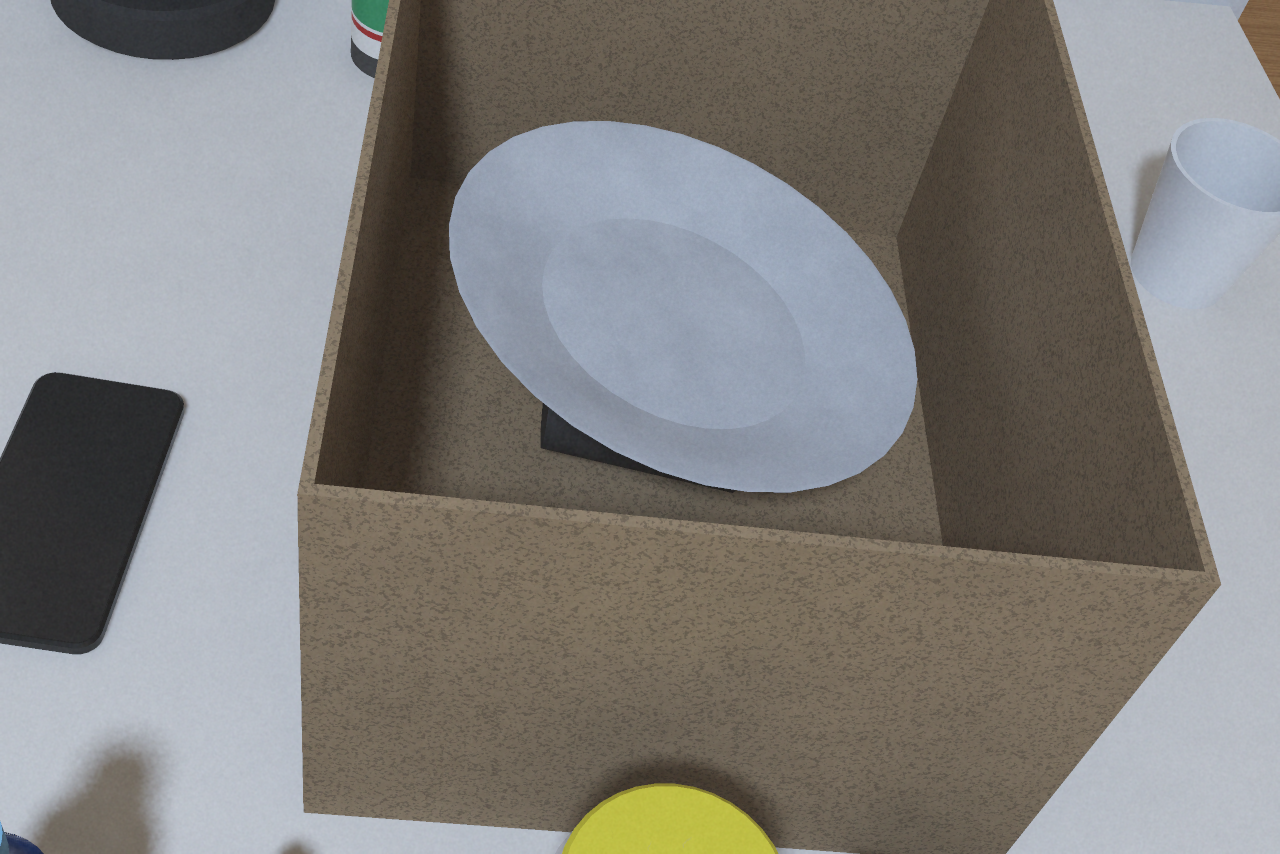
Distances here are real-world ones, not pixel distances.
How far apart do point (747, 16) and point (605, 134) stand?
4.34 inches

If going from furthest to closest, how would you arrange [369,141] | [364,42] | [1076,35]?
[1076,35], [364,42], [369,141]

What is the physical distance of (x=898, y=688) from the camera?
0.56 metres

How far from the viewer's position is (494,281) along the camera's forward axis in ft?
2.20

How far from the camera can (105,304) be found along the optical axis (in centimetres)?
79.4

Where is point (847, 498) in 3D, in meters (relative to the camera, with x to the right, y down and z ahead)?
(0.106, 0.037, 0.786)

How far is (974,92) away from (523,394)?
284 mm

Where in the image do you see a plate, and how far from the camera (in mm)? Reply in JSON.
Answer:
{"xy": [682, 306], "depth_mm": 724}

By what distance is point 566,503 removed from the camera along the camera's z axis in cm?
75.5

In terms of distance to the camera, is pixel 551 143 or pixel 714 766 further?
pixel 551 143

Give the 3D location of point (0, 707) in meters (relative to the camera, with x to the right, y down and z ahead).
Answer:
(-0.269, 0.118, 0.644)

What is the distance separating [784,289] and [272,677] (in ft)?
1.00

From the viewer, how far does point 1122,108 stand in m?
1.05

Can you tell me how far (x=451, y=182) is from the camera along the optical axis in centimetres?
89.1

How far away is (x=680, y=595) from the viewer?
511mm

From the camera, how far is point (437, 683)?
55.5cm

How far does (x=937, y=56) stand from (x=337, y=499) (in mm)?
485

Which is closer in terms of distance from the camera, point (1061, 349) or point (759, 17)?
point (1061, 349)
